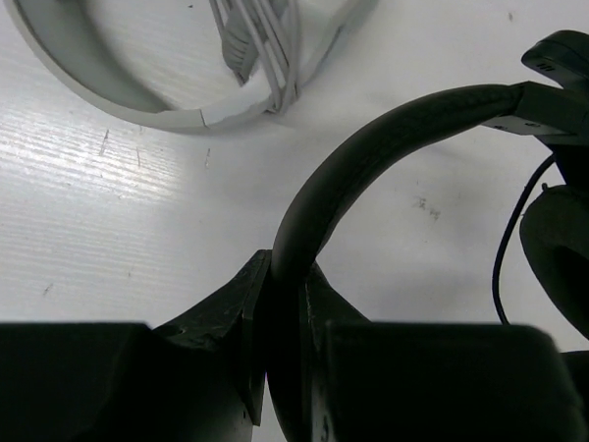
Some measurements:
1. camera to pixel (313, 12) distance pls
Approximately 17.4cm.
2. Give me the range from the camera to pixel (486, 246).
That's 32.5cm.
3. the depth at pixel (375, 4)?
27.3cm or so.
